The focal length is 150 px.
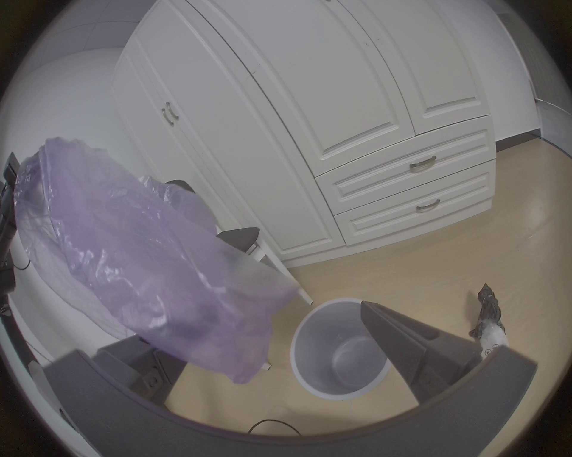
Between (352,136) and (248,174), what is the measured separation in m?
0.424

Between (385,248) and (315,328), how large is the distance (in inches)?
20.61

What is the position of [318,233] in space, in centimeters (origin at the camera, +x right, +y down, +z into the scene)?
(15.2, 1.8, 71.2)

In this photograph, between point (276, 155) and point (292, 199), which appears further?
point (292, 199)

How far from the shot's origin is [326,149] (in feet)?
1.614

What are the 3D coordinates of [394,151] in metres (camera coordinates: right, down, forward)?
(0.370, -0.264, 0.426)

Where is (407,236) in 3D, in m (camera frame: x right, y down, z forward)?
(0.566, 0.032, 0.602)

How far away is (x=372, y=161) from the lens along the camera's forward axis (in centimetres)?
46.9

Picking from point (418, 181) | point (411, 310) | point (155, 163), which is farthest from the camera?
point (155, 163)

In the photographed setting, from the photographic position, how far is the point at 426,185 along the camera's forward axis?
0.450 meters

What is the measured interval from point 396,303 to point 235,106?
91.7 centimetres

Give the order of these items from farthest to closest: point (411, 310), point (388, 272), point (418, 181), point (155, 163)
point (155, 163) > point (388, 272) > point (418, 181) > point (411, 310)

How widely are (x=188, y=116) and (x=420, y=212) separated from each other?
3.492 feet

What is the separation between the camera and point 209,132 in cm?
53.4

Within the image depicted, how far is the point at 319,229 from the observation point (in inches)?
27.45

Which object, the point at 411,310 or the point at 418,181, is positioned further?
the point at 418,181

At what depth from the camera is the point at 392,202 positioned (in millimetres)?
532

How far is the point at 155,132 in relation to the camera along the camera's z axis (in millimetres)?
566

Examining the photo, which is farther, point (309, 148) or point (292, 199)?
point (292, 199)

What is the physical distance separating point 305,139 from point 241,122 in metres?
0.247

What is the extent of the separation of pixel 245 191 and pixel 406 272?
30.20 inches

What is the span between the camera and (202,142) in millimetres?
567

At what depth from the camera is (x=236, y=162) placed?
597mm
